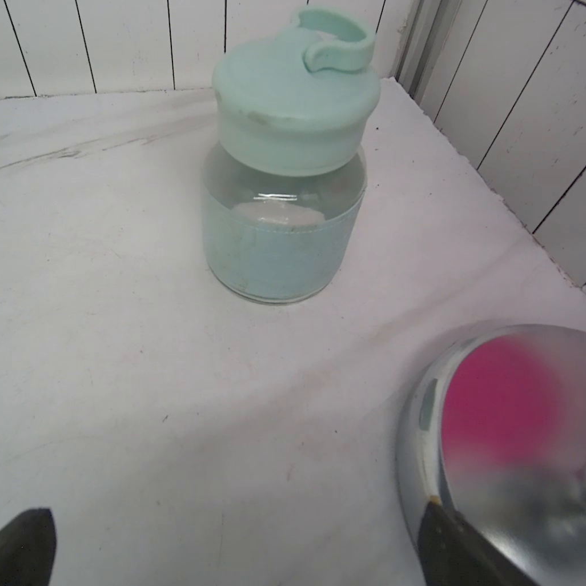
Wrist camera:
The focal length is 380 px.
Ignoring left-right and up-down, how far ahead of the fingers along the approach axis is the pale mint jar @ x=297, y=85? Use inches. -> It's 4.3 inches.
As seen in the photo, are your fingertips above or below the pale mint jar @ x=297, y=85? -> In the photo, the fingertips are below the pale mint jar @ x=297, y=85.
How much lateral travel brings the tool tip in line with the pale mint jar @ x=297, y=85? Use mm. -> 22 millimetres to the right to line up with the pale mint jar @ x=297, y=85.
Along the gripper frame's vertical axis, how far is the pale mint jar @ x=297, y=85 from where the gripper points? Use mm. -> The up/down offset of the pale mint jar @ x=297, y=85 from the tool axis, in the tool frame, is 94 millimetres up.
